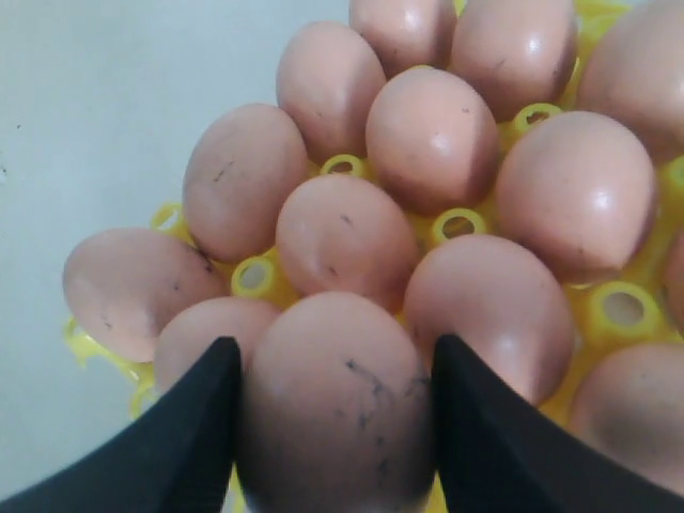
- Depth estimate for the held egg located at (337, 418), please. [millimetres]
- 89 millimeters
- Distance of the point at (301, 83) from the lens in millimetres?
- 191 millimeters
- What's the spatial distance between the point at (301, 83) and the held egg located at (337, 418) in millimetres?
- 134 millimeters
